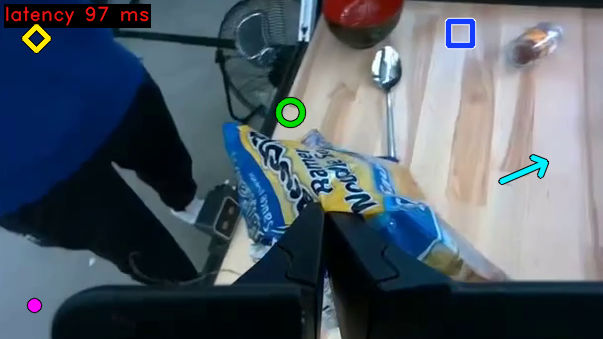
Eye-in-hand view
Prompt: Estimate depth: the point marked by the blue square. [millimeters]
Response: Roughly 469 mm from the viewpoint.

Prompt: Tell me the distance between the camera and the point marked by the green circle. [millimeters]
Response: The camera is 460 mm from the point marked by the green circle.

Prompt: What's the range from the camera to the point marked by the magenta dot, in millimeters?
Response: 1311 mm from the camera.

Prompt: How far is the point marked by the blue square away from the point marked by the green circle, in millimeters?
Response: Somewhere around 277 mm.

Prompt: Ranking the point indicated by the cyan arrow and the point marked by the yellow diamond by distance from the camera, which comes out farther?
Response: The point marked by the yellow diamond is deeper.

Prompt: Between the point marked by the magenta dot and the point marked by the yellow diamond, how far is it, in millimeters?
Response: approx 1342 mm

